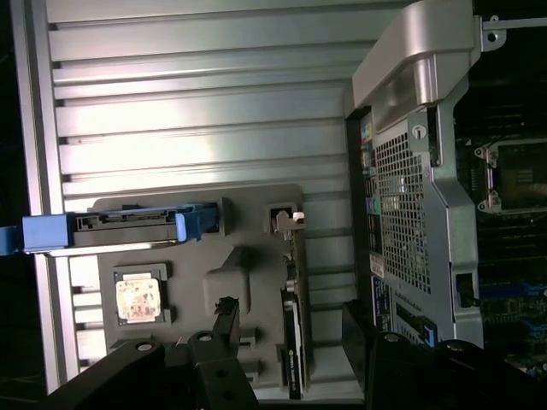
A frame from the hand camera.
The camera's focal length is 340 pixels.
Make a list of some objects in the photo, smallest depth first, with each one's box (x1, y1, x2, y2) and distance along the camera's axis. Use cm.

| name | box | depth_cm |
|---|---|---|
| silver metal computer case | [344, 0, 483, 346] | 22.4 |
| cpu processor | [114, 264, 173, 327] | 33.5 |

